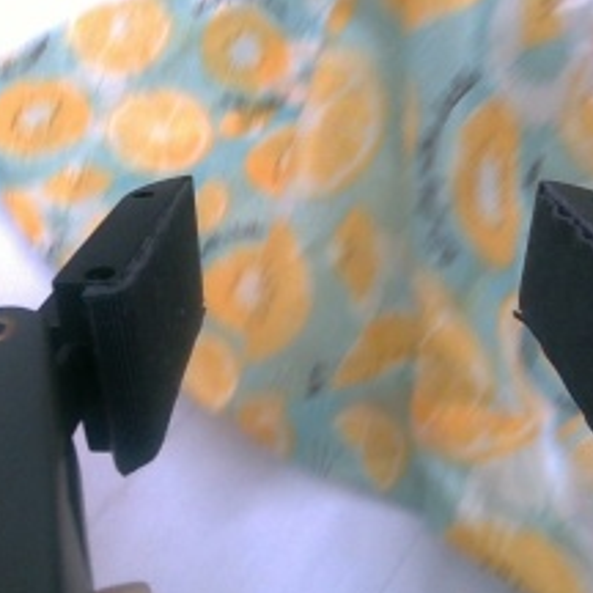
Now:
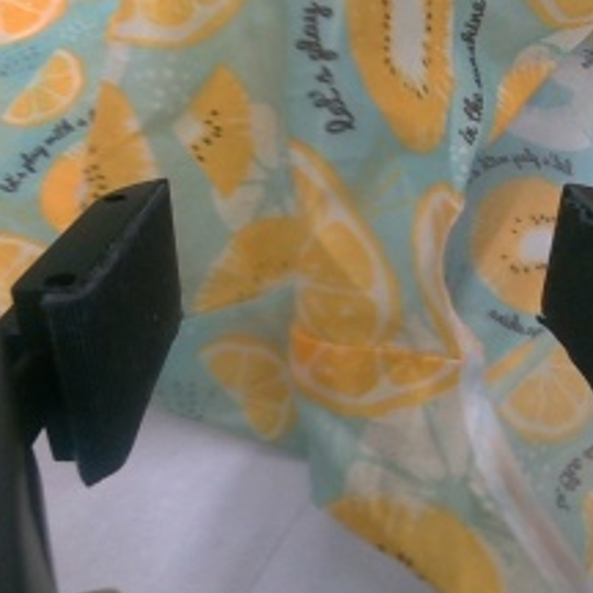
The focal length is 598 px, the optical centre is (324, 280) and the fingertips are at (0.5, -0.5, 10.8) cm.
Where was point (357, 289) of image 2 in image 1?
[459, 370]
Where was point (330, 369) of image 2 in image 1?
[442, 429]
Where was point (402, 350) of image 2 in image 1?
[495, 413]
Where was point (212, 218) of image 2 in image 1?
[349, 315]
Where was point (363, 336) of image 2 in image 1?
[466, 404]
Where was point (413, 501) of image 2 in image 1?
[509, 523]
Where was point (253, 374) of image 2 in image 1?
[373, 436]
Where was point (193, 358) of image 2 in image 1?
[327, 425]
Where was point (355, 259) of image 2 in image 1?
[458, 348]
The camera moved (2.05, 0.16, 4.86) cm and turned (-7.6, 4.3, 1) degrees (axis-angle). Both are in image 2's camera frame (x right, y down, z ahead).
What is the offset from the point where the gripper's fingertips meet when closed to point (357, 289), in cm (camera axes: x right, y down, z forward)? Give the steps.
Match in image 1: (459, 370)
Lens distortion: small
With the camera's turn undone = (459, 370) rotated by (7.6, -4.3, -1) degrees = (412, 287)
Shift in x = 412 − 357 = 55 px
Pixels from centre = 412 − 324 = 88 px
Depth = (focal length × move right − pixels from centre × move ahead) / shift = (598 × 2.05 − 88 × 4.86) / 55 = (1225.9 − 427.68) / 55 = 798.22 / 55 = 14.5 cm
Right of the camera = (x − centre x) × depth / focal length = (357 − 324) × 14.5 / 598 = 0.8 cm
Down from the camera = (y − centre y) × depth / focal length = (289 − 280) × 14.5 / 598 = 0.2 cm
Offset = (right, down, depth) − fingertips = (0.8, 0.2, 14.5) − (0.5, -0.5, 10.8) = (0.3, 0.7, 3.7) cm
Between the fingers? no
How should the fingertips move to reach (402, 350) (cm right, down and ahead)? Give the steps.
Match in image 1: (495, 413)
Lens distortion: small
With the camera's turn undone = (495, 413) rotated by (7.6, -4.3, -1) degrees = (446, 328)
Shift in x = 446 − 402 = 44 px
Pixels from centre = 446 − 324 = 122 px
Depth = (focal length × move right − pixels from centre × move ahead) / shift = (598 × 2.05 − 122 × 4.86) / 44 = (1225.9 − 592.92) / 44 = 632.98 / 44 = 14.4 cm
Right of the camera = (x − centre x) × depth / focal length = (402 − 324) × 14.4 / 598 = 1.9 cm
Down from the camera = (y − centre y) × depth / focal length = (350 − 280) × 14.4 / 598 = 1.7 cm
Offset = (right, down, depth) − fingertips = (1.9, 1.7, 14.4) − (0.5, -0.5, 10.8) = (1.4, 2.2, 3.6) cm
Between the fingers? no
